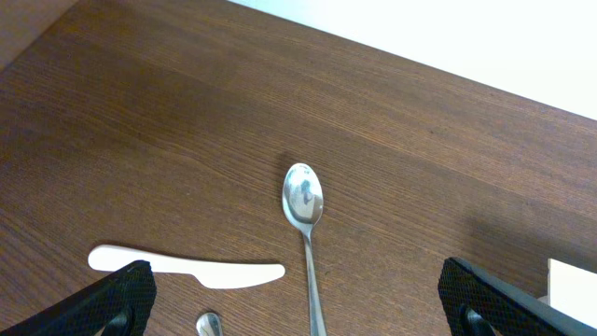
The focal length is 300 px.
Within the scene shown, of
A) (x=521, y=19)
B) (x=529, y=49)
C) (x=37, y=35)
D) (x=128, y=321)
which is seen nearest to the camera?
(x=128, y=321)

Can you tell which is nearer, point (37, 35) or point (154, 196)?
point (154, 196)

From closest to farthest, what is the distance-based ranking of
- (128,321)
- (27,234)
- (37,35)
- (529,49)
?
(128,321) → (27,234) → (529,49) → (37,35)

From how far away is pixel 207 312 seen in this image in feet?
0.865

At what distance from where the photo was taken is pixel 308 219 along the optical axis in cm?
29.7

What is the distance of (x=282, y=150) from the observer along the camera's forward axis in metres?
0.338

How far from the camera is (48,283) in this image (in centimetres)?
26.6

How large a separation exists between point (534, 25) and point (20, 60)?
0.607m

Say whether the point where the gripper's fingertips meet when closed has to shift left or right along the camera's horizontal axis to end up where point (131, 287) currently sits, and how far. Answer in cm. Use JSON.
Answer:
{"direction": "left", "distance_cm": 4.6}

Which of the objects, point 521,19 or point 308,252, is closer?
point 308,252

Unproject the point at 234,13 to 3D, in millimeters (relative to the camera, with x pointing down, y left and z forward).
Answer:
(-223, 94, 433)

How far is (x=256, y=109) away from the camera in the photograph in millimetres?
361

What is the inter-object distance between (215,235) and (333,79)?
237mm

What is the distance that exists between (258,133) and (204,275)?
0.161 metres

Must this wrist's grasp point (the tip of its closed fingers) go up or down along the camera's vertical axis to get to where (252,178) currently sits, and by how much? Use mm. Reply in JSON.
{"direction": "up", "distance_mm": 23}

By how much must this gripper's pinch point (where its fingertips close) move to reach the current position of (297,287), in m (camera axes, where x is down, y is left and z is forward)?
(0.074, 0.002, 0.182)

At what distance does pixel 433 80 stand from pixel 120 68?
0.402m

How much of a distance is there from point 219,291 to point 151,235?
3.39 inches

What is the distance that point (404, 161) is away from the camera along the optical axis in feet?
1.118

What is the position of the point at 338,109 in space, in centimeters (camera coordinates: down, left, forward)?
(-7.2, -4.6, 36.8)

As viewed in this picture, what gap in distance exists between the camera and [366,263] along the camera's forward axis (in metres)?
0.290

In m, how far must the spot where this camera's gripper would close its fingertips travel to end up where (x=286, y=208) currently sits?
0.206

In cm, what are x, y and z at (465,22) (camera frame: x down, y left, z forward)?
(-17.0, -19.3, 35.0)

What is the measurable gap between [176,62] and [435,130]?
1.096ft

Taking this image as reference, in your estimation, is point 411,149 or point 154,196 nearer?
point 154,196

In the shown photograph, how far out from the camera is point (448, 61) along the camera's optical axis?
1.298 feet

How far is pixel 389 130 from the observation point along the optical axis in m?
0.358
